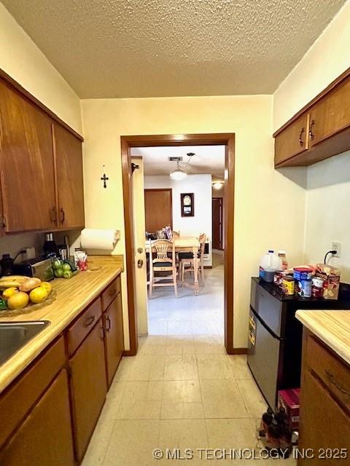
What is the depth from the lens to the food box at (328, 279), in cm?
135.4
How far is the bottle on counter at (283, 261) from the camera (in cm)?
177.3
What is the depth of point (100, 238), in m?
1.96
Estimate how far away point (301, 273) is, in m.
1.44
